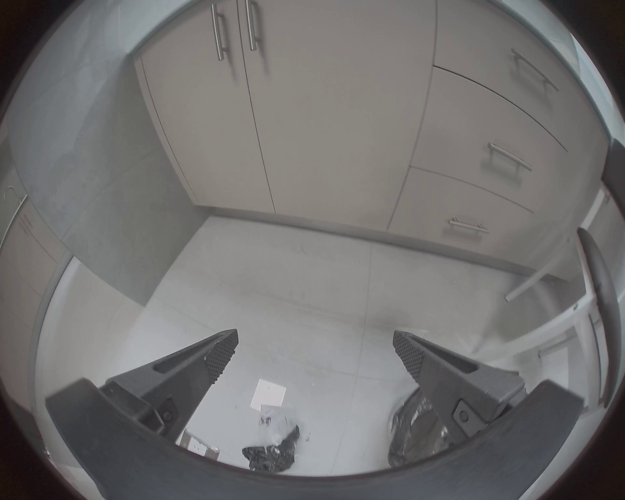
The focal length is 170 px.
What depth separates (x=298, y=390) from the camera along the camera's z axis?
1.132 feet

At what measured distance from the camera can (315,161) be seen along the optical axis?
1.286ft

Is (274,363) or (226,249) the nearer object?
(274,363)

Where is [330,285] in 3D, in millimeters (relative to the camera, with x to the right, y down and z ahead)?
(57, 113, 527)

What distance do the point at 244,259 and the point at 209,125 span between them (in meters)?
0.45

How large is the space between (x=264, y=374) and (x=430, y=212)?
2.065 feet

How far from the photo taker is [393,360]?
0.38m

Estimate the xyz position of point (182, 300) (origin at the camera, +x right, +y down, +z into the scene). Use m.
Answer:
(-0.462, 0.182, 0.492)

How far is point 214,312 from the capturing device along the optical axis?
471 millimetres

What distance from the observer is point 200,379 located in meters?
0.06

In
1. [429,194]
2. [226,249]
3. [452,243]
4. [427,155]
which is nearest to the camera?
[427,155]

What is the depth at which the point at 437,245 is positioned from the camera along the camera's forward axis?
0.56 meters

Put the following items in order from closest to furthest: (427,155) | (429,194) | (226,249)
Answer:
1. (427,155)
2. (429,194)
3. (226,249)

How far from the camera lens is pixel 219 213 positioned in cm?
75.5

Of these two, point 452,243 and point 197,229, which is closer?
point 452,243

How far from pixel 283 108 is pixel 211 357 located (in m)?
0.43

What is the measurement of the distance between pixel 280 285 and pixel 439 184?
537 mm

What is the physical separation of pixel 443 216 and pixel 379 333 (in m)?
0.38

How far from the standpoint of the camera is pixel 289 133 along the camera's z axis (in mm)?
348

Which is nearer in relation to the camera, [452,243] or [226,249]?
[452,243]

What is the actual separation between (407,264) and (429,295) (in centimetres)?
13.6

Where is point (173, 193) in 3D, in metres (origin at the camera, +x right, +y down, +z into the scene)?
(-0.555, -0.223, 0.530)

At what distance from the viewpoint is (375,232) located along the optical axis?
610 mm
